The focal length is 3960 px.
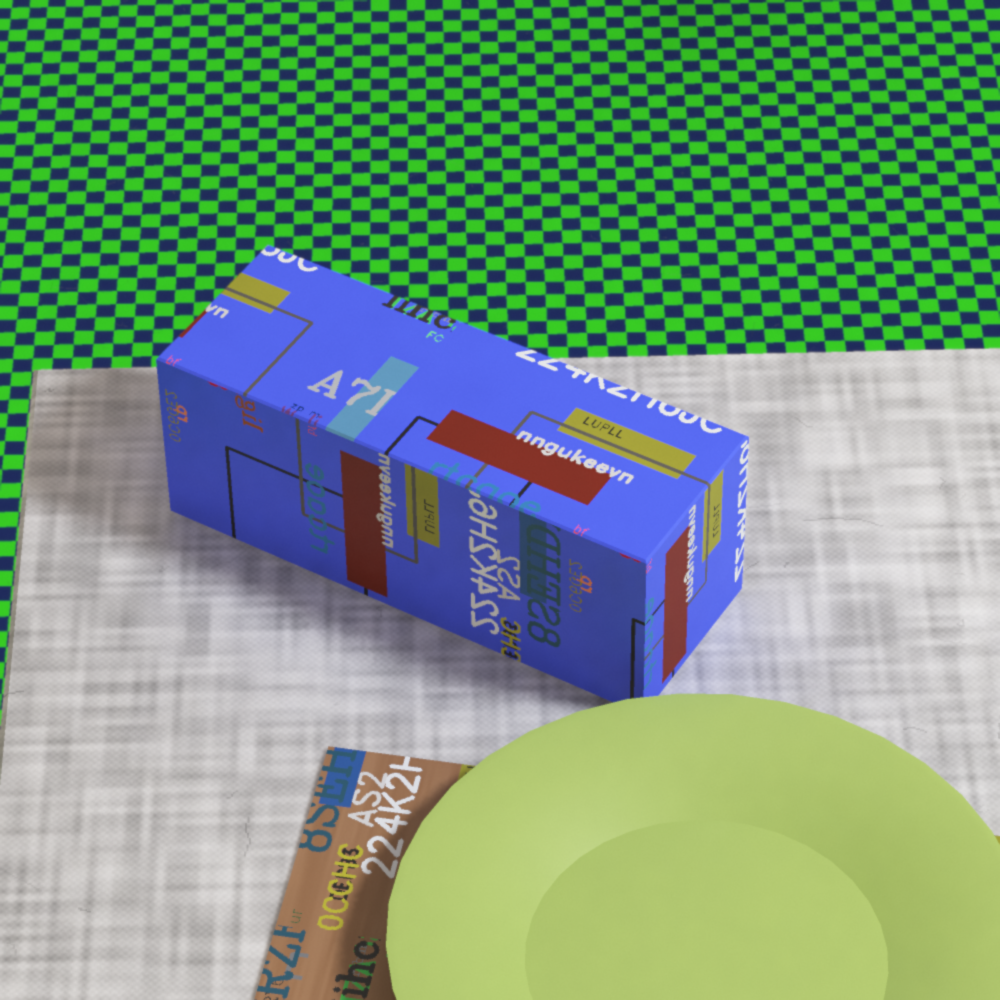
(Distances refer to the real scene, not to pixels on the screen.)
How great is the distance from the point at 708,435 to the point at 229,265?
5.248ft

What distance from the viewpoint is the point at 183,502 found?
4.467 feet

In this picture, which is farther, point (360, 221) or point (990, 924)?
point (360, 221)

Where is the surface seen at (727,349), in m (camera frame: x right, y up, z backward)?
(0.160, 0.106, -2.790)

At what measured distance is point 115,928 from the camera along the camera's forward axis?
1.238 meters

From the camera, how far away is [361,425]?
129.4 centimetres

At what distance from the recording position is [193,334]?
1326 mm

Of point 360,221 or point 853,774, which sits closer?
point 853,774

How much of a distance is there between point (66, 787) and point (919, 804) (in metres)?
0.274

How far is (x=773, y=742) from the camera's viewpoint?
1269 millimetres

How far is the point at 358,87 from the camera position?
3.004 m

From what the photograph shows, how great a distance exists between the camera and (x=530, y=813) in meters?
1.252

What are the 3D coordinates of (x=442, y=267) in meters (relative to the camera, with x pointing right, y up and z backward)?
(-0.041, 0.168, -2.856)

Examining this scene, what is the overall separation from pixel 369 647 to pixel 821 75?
1750 millimetres

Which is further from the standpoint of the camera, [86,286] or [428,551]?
[86,286]

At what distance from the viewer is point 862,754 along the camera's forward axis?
4.142 ft

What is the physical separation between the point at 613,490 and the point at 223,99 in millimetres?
1767
